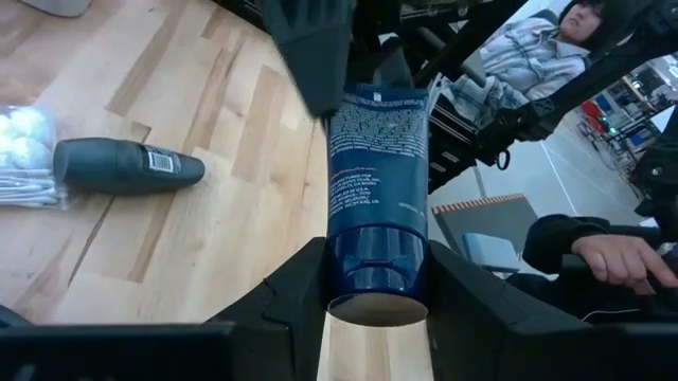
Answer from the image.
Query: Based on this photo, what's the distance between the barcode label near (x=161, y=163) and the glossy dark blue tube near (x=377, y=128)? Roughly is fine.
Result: about 25 centimeters
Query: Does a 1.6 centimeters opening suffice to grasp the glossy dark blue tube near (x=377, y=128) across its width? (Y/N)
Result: N
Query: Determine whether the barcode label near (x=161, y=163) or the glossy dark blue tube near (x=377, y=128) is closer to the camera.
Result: the glossy dark blue tube
